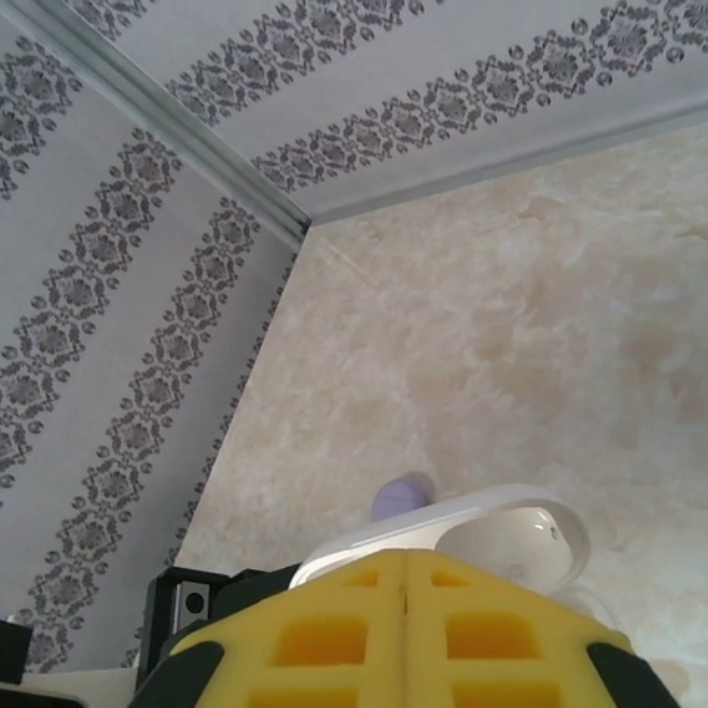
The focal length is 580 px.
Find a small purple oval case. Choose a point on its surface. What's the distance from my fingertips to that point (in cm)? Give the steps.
Where the fingertips would meet: pixel (408, 579), depth ≈ 9.3 cm
Small purple oval case: pixel (401, 494), depth ≈ 47.8 cm
Ahead = object depth − fingertip depth = 47.8 − 9.3 = 38.5 cm
Right of the fingertips ≈ -0.3 cm
Down from the fingertips ≈ 7.5 cm
Total distance = √(ahead² + right² + down²) = √(38.5² + (-0.3)² + 7.5²) = 39.2 cm
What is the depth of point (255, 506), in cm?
60.4
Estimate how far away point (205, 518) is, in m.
0.649
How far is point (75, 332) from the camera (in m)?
0.642
